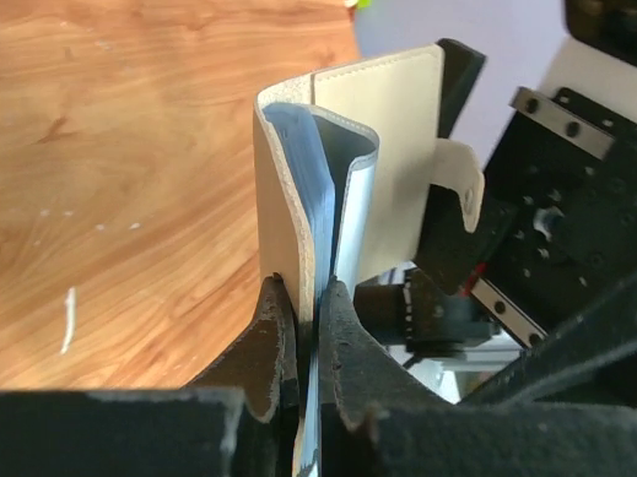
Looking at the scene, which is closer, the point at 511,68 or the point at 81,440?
the point at 81,440

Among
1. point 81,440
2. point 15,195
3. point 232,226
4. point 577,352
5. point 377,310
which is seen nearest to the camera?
point 81,440

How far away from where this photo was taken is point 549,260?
0.209 m

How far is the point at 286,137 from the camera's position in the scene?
0.467ft

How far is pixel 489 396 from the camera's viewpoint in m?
0.157

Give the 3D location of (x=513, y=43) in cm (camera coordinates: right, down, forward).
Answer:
(25.3, -25.3, 68.2)

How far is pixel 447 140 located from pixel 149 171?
0.198m

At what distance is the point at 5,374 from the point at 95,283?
0.214 feet

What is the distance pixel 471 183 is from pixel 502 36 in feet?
1.804

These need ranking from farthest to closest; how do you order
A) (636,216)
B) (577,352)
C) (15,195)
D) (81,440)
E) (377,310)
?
1. (377,310)
2. (15,195)
3. (636,216)
4. (577,352)
5. (81,440)

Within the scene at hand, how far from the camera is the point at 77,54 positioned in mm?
296

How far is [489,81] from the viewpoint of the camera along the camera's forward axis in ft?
2.338

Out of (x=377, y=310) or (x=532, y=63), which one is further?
(x=532, y=63)

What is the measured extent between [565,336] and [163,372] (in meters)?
0.246

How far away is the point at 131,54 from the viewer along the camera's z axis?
1.091 ft

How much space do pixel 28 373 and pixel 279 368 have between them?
21.5 cm

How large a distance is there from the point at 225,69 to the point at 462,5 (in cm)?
41.0

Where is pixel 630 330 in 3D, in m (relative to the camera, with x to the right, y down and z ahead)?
(0.090, 0.027, 0.154)

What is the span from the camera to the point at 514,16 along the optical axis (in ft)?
2.199

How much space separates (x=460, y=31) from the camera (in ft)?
2.301

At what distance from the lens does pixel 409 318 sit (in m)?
0.497

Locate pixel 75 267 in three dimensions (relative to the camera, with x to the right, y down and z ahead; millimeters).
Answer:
(-129, 16, 280)
